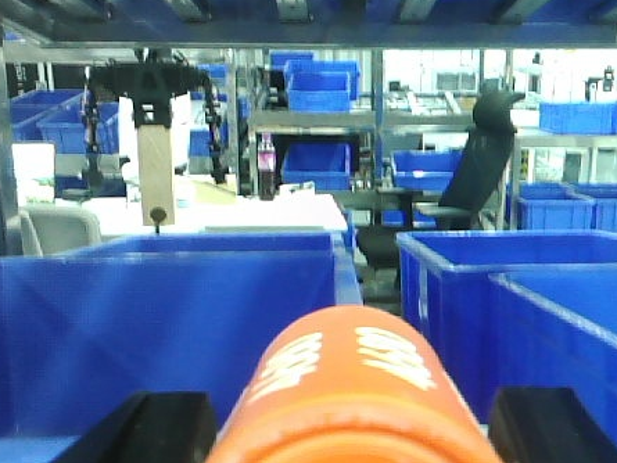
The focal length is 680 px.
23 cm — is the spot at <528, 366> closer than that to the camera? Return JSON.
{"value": false}
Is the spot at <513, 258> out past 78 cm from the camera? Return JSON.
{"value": true}
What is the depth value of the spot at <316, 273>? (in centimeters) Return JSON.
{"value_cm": 66.0}
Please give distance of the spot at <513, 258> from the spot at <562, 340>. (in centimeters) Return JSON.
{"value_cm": 78.0}
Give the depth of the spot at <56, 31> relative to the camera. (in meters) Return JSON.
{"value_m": 0.906}
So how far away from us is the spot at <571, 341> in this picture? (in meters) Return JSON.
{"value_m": 0.436}
